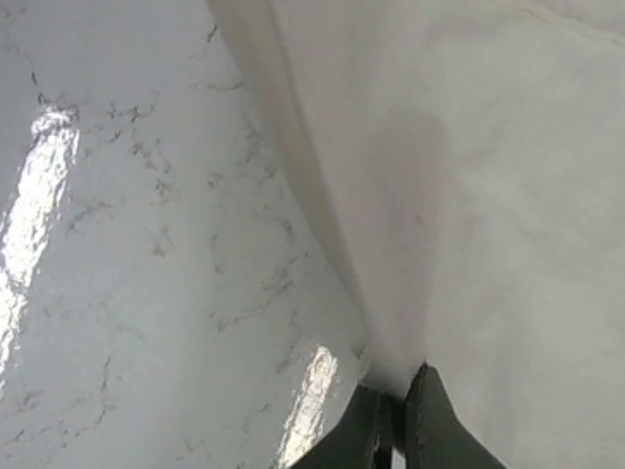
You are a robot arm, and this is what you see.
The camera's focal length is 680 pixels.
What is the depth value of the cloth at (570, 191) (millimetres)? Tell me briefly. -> The z-distance from the camera to the cloth at (570, 191) is 312 millimetres.
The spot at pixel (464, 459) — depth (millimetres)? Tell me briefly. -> The depth of the spot at pixel (464, 459) is 88 millimetres.
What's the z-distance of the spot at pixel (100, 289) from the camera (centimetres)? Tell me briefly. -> The spot at pixel (100, 289) appears at a camera distance of 27.0 centimetres.
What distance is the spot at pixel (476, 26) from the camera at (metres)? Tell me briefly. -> The spot at pixel (476, 26) lies at roughly 0.290 metres from the camera.
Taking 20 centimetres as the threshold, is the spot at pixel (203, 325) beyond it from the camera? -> Yes.
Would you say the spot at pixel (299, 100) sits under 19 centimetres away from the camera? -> No.
